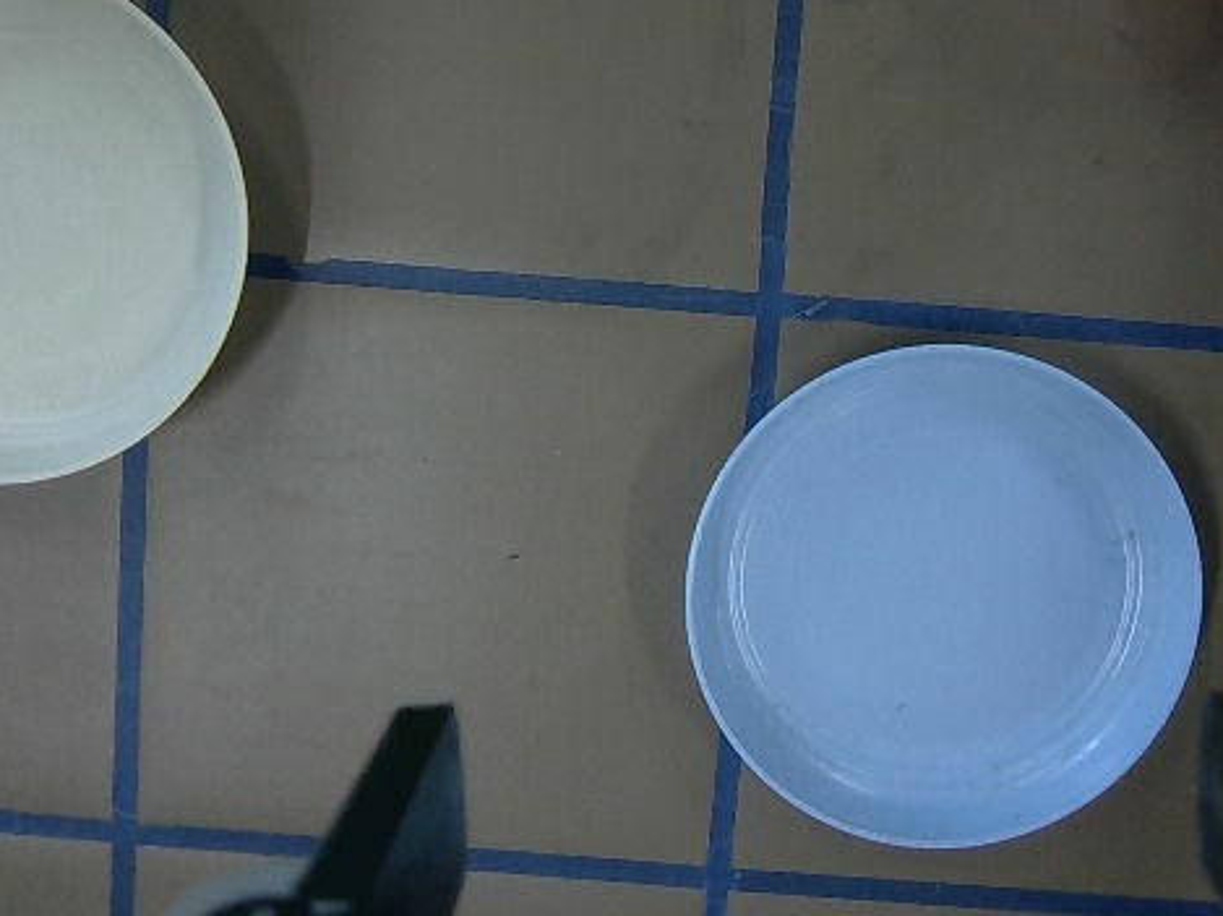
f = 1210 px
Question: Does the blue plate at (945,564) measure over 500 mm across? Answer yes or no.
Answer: no

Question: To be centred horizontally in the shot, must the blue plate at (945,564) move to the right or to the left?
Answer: left

